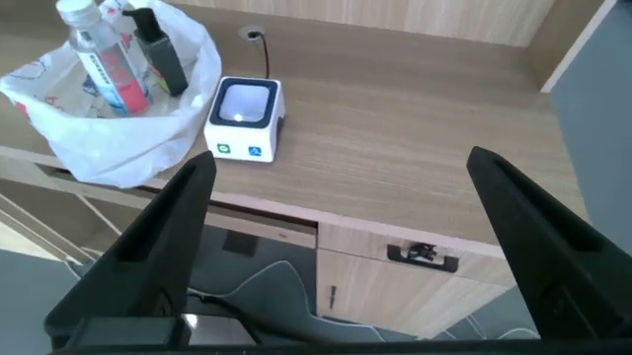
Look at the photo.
Check whether the distance from the camera to the point at (531, 278) is below 69 mm. (yes/no) Answer: no
dist the point at (428, 104) to the point at (466, 21)? Measure in millimetres. Just the number. Answer: 234
how far away is the point at (428, 104) from the camera in this shot
Measure in millimetres. Just the number. Answer: 562
Which sits in front relative to the camera, the point at (400, 211) or the point at (85, 243)? Answer: point at (400, 211)
Depth to the point at (466, 21), please. Measure in millimetres. Just the number. Answer: 645
At what distance from the camera does the point at (22, 45) appear? Measure in millimetres. Just the number. Answer: 648
